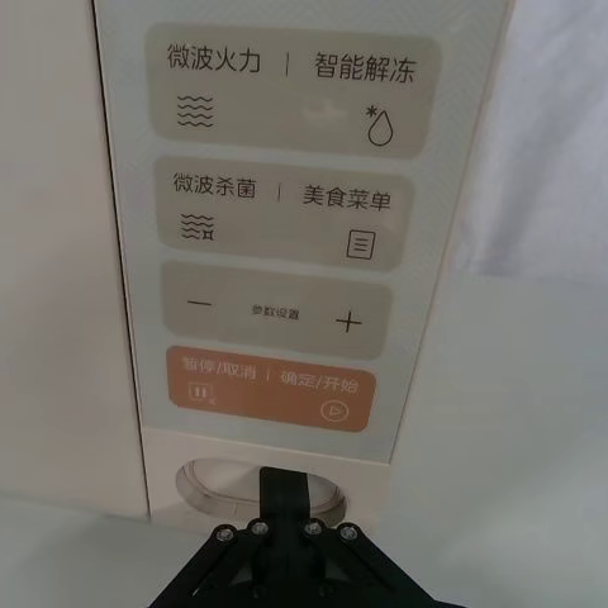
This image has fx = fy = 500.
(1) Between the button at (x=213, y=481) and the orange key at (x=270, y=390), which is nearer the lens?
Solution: orange key
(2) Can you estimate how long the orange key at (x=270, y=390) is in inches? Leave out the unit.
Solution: 2.3
